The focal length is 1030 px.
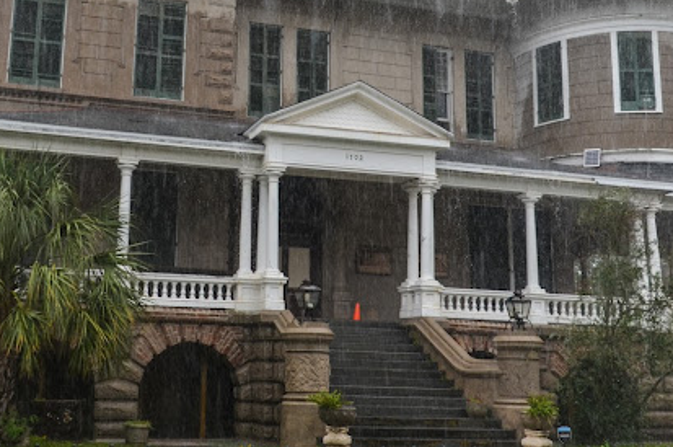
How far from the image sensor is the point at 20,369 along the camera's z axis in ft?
51.9

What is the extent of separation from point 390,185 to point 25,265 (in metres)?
10.4

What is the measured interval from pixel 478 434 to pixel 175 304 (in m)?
5.61

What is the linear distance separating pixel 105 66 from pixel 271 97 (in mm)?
3931

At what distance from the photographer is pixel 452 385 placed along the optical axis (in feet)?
57.6

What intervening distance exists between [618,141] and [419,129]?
19.9 feet

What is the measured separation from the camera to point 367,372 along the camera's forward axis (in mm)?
17668

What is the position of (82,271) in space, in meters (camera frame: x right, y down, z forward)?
(-3.58, 0.68, 14.29)

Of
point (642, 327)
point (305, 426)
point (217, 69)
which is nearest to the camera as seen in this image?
point (305, 426)

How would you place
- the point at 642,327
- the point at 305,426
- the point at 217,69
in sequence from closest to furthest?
the point at 305,426, the point at 642,327, the point at 217,69

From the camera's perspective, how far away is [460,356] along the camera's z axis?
1786cm

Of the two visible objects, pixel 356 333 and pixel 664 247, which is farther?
pixel 664 247

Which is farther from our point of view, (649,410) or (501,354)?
(649,410)

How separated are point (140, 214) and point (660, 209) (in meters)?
11.0

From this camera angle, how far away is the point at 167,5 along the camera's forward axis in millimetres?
22066

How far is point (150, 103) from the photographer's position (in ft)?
70.9

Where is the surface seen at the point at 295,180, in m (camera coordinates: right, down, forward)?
(-0.91, -0.96, 22.72)

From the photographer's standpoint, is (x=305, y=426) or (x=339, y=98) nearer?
(x=305, y=426)

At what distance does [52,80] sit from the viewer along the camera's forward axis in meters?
21.2

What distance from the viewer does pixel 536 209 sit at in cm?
2471

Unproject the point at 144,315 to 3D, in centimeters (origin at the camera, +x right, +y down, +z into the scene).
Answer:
(-323, 155, 1713)

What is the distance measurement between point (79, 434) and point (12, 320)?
12.3 feet

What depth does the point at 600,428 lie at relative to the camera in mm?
18458
